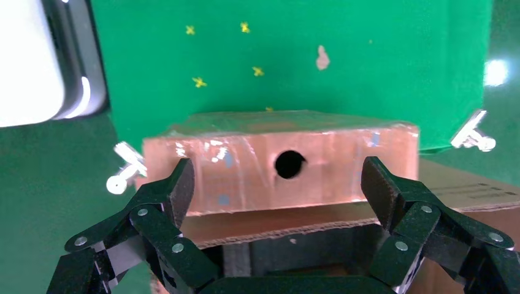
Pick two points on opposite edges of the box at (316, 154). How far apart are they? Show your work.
True size: about 16.4 cm
Opposite edges: (147, 168), (417, 147)
Apparent size = sqrt((417 - 147)^2 + (168 - 147)^2) = 271 px
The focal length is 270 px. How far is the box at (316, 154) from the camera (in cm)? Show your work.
Depth = focal length * true size / apparent size = 270 * 16.4 / 271 = 16.3 cm
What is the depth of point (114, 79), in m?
0.355
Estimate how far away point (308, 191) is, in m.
0.168
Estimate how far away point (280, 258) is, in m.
0.493
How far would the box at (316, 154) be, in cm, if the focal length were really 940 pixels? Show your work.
Depth = focal length * true size / apparent size = 940 * 16.4 / 271 = 56.9 cm
